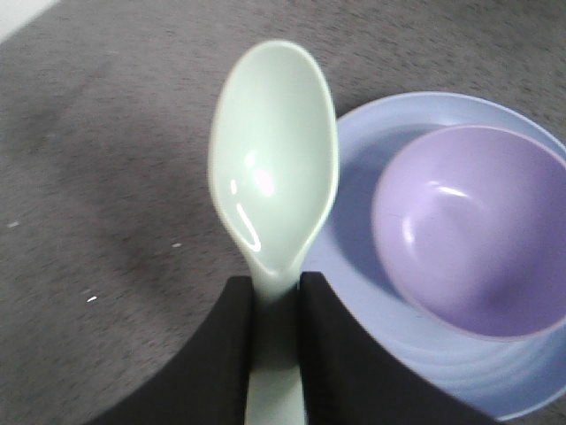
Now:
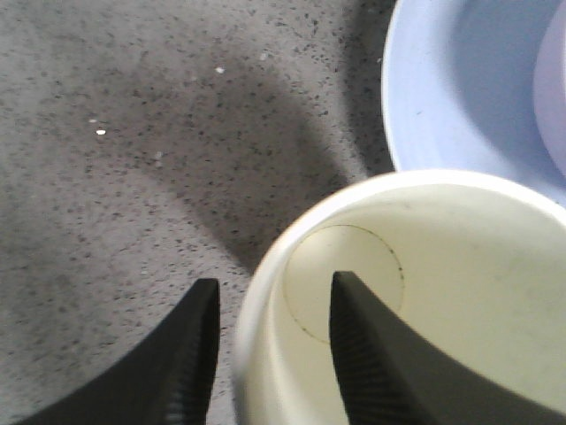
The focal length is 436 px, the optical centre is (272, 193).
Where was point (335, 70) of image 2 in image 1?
hidden
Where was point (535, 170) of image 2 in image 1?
[390, 291]
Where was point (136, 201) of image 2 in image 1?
[114, 345]
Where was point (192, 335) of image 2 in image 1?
on the gripper
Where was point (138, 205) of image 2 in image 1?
[115, 348]
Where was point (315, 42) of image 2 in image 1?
hidden
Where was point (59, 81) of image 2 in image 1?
[63, 265]
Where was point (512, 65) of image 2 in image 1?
[363, 222]
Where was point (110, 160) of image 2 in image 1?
[96, 317]
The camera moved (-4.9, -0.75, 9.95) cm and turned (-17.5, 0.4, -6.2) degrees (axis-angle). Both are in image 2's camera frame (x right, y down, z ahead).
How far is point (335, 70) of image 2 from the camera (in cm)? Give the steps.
In image 1: hidden, so can't triangulate
Depth by eye ≈ 22.0 cm
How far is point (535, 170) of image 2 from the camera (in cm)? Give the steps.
In image 1: (390, 291)
Lens distortion: small
Without the rotation = (390, 291) rotated by (17.5, -0.4, 6.2) degrees = (380, 168)
Parallax in x = 380 - 535 = -155 px
Pixels from centre = 380 - 272 = 108 px
Depth = (focal length × move right - pixels from centre × move ahead) / parallax = (436 × (-4.9) - 108 × 9.95) / (-155) = (-2136.4 - 1074.6) / (-155) = -3211 / (-155) = 20.7 cm
